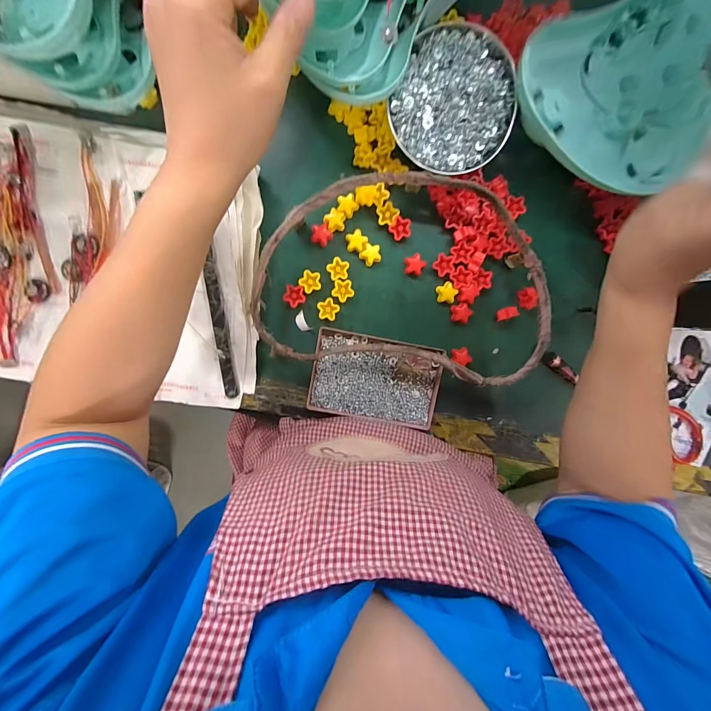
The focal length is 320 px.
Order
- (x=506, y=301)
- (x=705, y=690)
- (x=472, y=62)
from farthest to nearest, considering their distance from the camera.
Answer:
(x=506, y=301)
(x=472, y=62)
(x=705, y=690)

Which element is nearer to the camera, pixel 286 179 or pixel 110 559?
pixel 110 559

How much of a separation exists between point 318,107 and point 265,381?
1.093 feet

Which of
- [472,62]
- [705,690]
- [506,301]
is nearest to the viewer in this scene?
[705,690]

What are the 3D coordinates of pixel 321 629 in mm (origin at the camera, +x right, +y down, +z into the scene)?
(-17, 135, 160)

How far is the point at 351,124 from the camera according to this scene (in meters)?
0.372

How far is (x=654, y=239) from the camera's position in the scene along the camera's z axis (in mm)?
211

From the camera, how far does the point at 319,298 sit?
402mm

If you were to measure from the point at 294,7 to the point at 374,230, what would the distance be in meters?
0.234

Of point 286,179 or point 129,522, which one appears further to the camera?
point 286,179

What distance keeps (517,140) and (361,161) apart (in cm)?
19.0

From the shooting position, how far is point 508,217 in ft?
1.122

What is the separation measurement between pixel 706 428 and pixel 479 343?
34.1cm

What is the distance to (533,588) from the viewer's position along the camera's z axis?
201 mm

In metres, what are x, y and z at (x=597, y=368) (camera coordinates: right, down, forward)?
(0.210, 0.011, 0.282)

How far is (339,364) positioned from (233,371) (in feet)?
0.438

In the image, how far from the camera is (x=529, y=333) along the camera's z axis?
41.2cm

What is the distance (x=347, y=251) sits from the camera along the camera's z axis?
0.402 meters

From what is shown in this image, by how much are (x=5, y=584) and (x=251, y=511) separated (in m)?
0.118

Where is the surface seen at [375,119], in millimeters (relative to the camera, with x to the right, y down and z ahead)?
(23, -269, 369)

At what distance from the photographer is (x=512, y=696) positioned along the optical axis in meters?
0.149

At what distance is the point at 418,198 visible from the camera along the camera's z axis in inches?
15.44

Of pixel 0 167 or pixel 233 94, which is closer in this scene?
pixel 233 94
